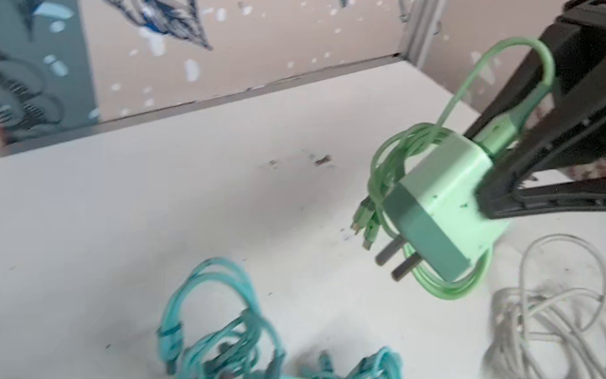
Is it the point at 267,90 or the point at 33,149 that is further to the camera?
the point at 267,90

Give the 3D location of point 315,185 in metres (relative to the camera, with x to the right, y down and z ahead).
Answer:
(0.018, -0.006, 0.501)

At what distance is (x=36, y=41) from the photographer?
0.455m

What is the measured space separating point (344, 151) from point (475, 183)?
0.396 metres

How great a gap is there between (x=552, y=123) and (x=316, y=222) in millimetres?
324

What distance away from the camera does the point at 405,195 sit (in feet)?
0.555

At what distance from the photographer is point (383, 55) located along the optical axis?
0.821m

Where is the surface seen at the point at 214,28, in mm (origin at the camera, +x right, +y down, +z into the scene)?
(-109, -193, 564)

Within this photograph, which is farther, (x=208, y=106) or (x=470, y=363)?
(x=208, y=106)

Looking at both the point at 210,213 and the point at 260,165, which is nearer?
the point at 210,213

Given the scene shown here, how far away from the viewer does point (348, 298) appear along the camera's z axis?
402mm

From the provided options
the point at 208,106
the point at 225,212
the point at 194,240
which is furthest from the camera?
the point at 208,106

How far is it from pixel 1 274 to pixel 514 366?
413mm

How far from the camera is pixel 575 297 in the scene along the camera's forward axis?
449mm

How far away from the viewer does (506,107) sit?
6.88 inches

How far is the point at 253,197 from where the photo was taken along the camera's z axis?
470 millimetres

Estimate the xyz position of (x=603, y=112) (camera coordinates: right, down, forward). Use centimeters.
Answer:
(11.1, -2.6, 14.4)

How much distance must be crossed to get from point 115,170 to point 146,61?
0.143 meters

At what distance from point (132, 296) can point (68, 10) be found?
273 mm

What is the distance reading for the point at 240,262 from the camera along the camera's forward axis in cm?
41.0

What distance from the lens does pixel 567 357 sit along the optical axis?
0.395 m

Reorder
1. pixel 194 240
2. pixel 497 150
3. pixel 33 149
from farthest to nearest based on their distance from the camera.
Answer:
pixel 33 149
pixel 194 240
pixel 497 150

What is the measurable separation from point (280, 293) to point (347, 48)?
1.569ft
